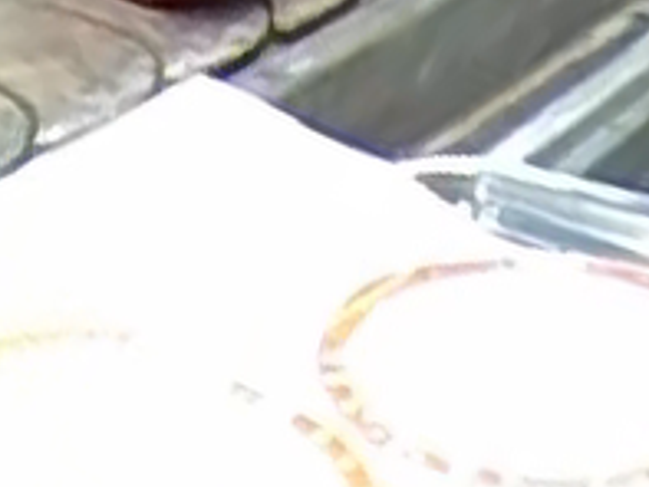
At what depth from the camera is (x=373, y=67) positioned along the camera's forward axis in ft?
2.950

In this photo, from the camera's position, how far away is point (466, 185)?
2.426ft

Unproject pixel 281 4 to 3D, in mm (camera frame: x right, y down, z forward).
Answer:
(-19, -104, 902)

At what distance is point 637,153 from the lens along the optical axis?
0.887 metres

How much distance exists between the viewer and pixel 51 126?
0.795 meters

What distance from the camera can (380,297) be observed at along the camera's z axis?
0.683 meters

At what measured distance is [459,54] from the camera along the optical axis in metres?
0.919

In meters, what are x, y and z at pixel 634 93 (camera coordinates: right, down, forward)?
(0.133, -0.065, 0.896)

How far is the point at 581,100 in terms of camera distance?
90.3cm

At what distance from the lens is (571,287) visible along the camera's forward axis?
28.24 inches

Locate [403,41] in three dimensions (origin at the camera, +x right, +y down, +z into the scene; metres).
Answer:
(0.034, -0.088, 0.902)

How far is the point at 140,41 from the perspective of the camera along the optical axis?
2.824 ft
